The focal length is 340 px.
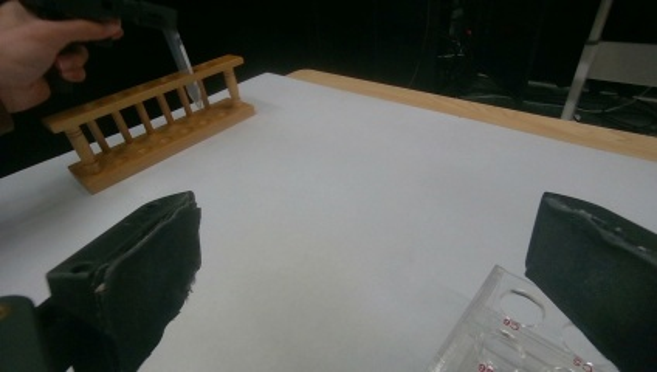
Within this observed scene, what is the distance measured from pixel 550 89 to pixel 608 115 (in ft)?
1.30

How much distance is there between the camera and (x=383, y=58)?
155.3 cm

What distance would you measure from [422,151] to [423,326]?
21.6 centimetres

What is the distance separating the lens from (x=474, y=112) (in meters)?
0.49

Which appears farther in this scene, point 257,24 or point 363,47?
point 363,47

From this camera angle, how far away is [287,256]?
0.900ft

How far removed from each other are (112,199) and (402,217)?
12.16 inches

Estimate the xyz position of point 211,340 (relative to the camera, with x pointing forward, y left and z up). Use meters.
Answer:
(0.222, 0.077, -0.102)

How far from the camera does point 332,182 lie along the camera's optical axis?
35.1 cm

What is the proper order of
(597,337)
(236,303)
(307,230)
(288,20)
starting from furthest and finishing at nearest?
(288,20), (307,230), (236,303), (597,337)

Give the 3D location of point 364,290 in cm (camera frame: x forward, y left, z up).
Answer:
(24.1, -2.6, -7.5)

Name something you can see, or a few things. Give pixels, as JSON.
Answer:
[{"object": "wooden rack", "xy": [155, 123]}, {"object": "clear plastic rack", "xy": [512, 332]}]

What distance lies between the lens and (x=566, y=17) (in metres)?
1.64

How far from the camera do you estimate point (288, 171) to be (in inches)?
14.77

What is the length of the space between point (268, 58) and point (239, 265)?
1.39 metres

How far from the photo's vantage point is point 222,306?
0.796 ft

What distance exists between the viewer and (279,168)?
383mm

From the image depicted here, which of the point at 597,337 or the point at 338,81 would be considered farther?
the point at 338,81
